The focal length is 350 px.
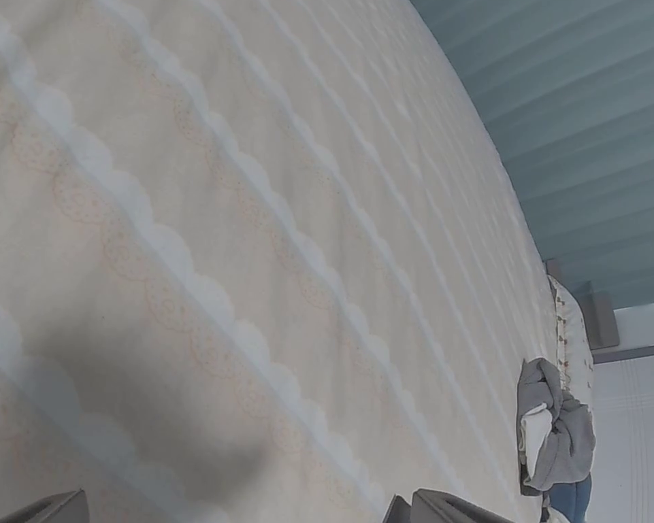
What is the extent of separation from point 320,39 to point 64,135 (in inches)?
11.50

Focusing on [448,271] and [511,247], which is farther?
[511,247]

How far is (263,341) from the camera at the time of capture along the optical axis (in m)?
0.17

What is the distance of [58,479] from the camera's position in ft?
0.26

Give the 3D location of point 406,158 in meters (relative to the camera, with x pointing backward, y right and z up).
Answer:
(-0.396, 0.089, 0.114)

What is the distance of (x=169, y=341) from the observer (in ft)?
0.43

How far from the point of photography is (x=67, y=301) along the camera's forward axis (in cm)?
10.3

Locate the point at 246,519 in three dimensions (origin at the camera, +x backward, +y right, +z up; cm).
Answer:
(-12.9, -3.2, -11.5)

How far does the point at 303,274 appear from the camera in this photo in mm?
207

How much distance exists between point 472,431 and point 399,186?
26.9 cm

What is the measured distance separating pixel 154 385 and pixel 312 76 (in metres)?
0.28

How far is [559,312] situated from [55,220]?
151.0 centimetres

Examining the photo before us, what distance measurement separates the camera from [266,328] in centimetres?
17.3

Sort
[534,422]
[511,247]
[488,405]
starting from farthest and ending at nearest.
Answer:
1. [511,247]
2. [534,422]
3. [488,405]

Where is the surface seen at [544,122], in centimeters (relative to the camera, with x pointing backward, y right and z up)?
(-130.6, 86.2, 56.1)

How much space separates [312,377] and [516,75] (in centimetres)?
150.2

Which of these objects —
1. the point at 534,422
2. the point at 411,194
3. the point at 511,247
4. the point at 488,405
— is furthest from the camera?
the point at 511,247

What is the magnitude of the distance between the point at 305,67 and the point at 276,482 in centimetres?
30.7

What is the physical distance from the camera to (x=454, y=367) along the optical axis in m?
0.35

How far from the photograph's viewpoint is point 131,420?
10.7 centimetres

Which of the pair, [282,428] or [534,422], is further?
[534,422]

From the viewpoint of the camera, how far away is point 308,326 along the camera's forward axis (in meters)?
0.20

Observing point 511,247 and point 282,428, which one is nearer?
point 282,428
